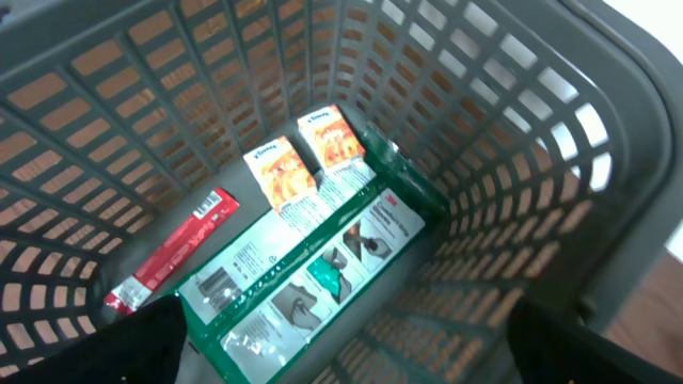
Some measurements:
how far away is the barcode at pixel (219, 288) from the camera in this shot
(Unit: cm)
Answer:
35.1
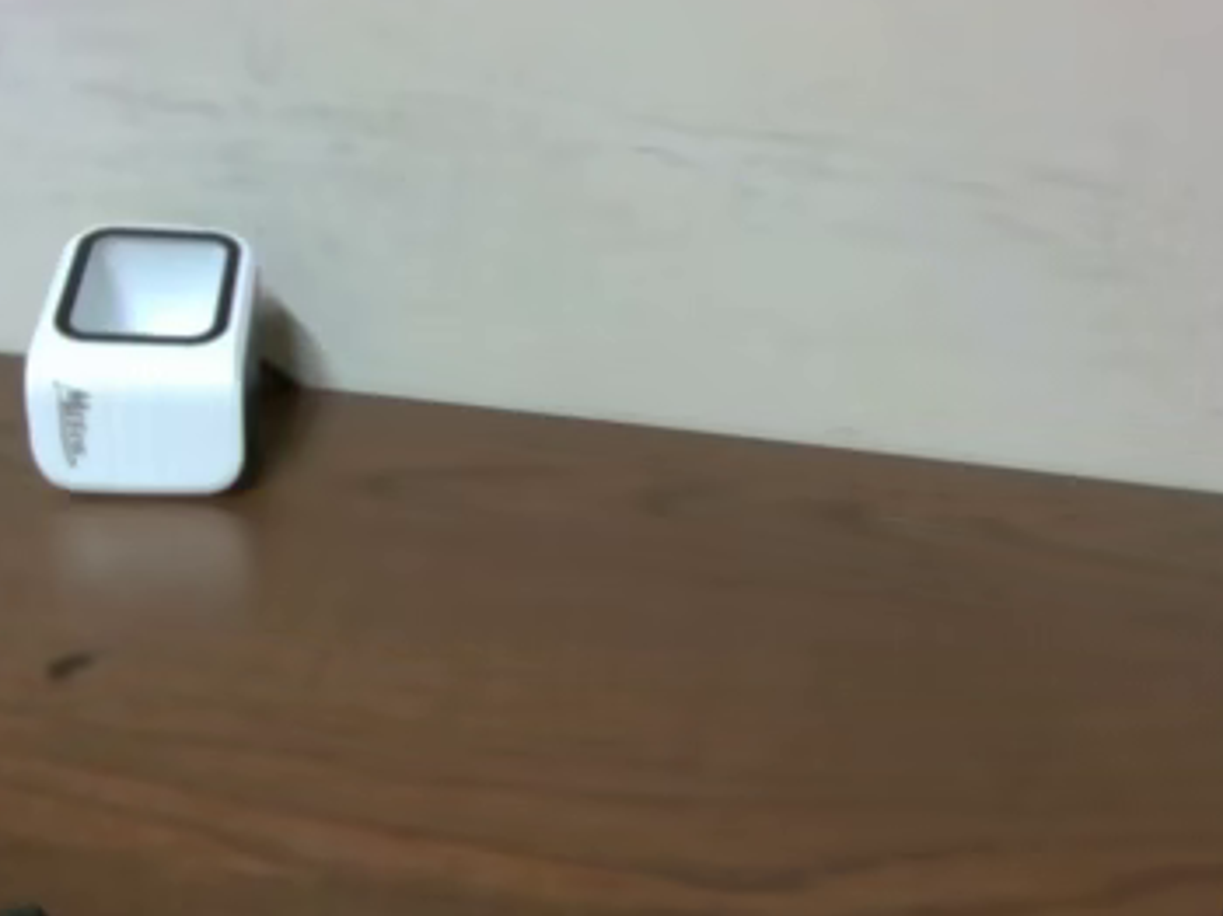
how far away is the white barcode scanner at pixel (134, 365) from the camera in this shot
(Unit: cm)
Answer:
46.7
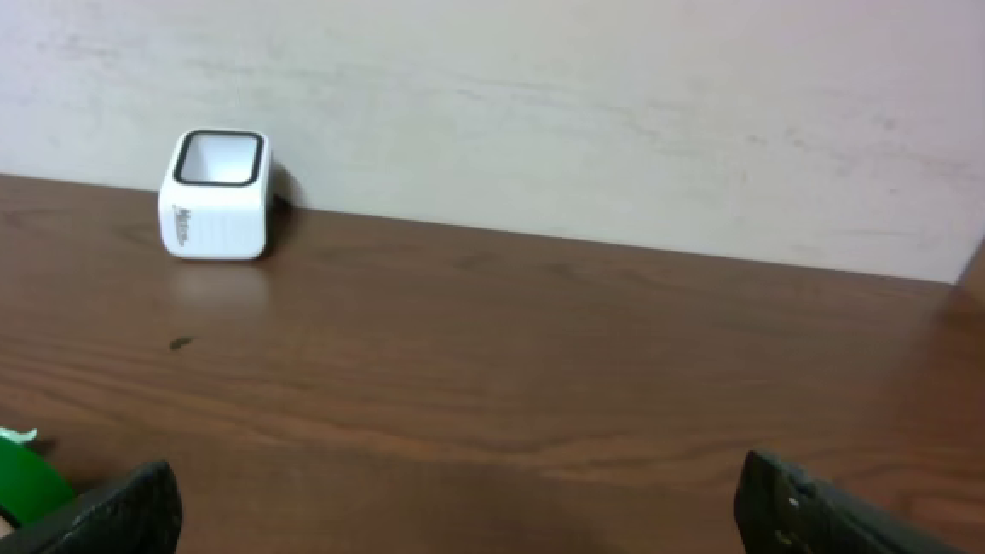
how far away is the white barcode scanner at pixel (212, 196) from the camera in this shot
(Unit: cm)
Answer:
46.7
